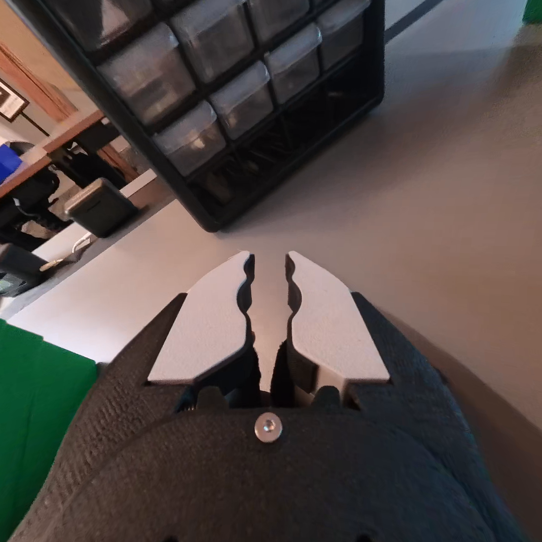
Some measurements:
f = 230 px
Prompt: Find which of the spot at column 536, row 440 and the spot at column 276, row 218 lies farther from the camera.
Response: the spot at column 276, row 218

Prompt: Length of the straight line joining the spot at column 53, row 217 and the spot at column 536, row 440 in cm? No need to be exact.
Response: about 203 cm

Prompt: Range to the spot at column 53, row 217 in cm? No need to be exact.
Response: about 143 cm

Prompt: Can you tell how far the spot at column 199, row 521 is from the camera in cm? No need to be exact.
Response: about 4 cm

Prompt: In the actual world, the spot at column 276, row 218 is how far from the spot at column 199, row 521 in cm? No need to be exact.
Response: about 22 cm

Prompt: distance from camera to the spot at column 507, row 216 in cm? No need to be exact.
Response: about 15 cm

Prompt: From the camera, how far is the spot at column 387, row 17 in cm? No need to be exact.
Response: about 45 cm

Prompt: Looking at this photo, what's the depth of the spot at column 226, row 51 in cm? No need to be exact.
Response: about 18 cm

